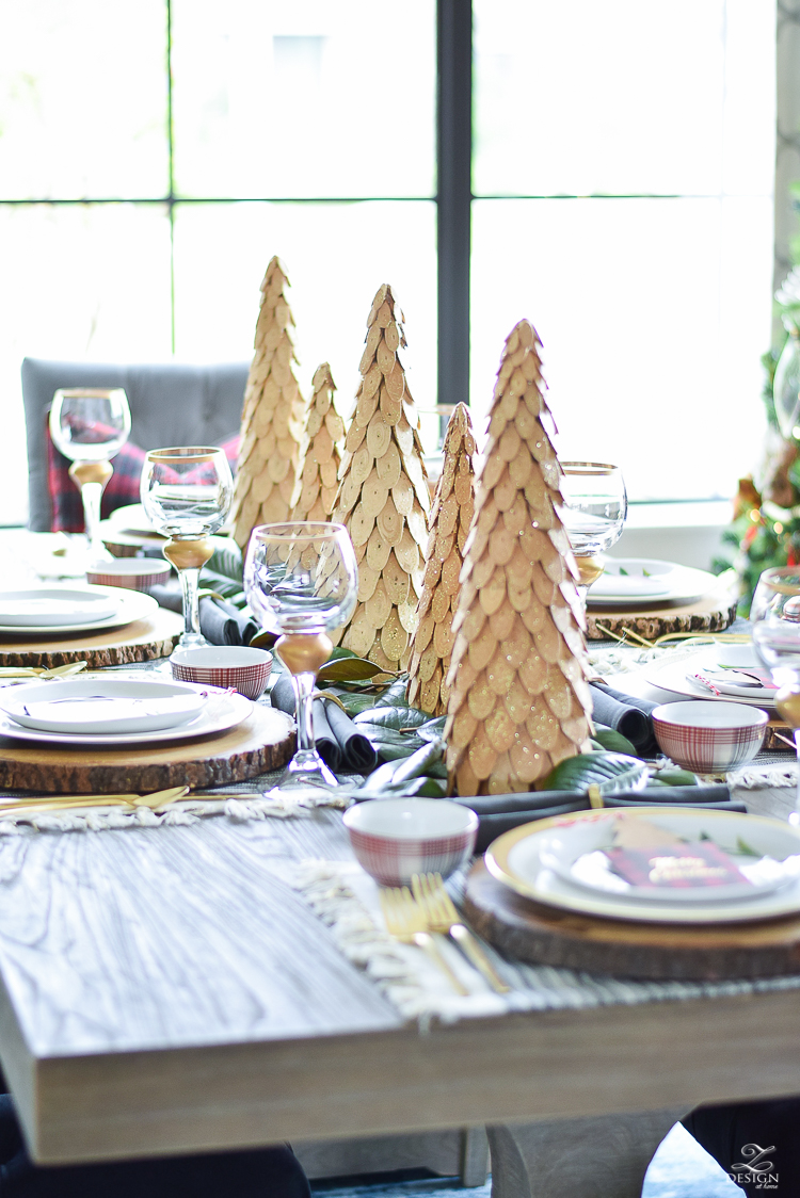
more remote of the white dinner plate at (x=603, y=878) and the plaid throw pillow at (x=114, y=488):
the plaid throw pillow
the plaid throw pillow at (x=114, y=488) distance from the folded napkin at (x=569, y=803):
2.3 m
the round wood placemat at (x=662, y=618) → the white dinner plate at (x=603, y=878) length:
1.0 m
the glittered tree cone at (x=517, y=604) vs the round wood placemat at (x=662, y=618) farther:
the round wood placemat
